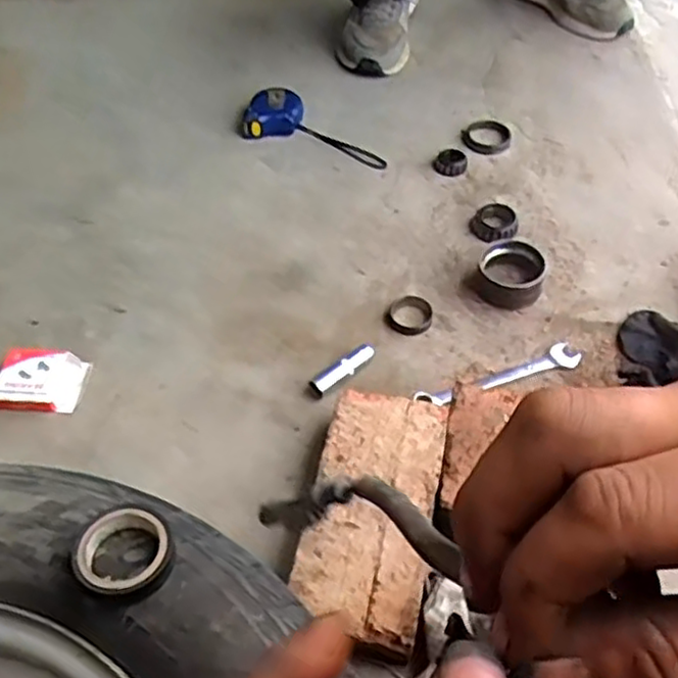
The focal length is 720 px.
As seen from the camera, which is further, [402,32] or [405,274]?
[402,32]

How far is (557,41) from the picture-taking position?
3.833 ft

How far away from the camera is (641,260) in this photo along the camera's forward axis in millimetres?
874

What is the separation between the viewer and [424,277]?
2.859 feet

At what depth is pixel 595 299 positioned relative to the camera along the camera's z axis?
2.737 feet

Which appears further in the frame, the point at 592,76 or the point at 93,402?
the point at 592,76

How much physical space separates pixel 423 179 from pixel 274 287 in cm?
27.3

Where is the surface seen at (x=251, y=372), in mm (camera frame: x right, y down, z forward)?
(-94, 36, 783)

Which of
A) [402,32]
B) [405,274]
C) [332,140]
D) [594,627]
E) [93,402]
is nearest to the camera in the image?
[594,627]

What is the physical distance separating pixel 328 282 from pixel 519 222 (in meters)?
0.255

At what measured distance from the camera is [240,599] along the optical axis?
437 millimetres

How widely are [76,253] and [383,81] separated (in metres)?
0.531

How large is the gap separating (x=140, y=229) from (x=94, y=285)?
0.104 meters

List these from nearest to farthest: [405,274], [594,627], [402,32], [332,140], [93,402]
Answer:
1. [594,627]
2. [93,402]
3. [405,274]
4. [332,140]
5. [402,32]

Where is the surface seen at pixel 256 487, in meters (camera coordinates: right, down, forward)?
(-0.079, 0.144, 0.700)

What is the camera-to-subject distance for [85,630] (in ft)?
1.430

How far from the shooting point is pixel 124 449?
722 mm

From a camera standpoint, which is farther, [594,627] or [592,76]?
[592,76]

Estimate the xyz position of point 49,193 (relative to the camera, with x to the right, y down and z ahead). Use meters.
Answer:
(-0.380, -0.191, 0.951)

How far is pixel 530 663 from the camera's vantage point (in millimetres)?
174

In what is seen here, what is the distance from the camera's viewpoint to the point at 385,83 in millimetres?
1104

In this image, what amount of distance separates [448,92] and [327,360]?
53.5 centimetres

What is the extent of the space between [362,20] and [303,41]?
3.86 inches
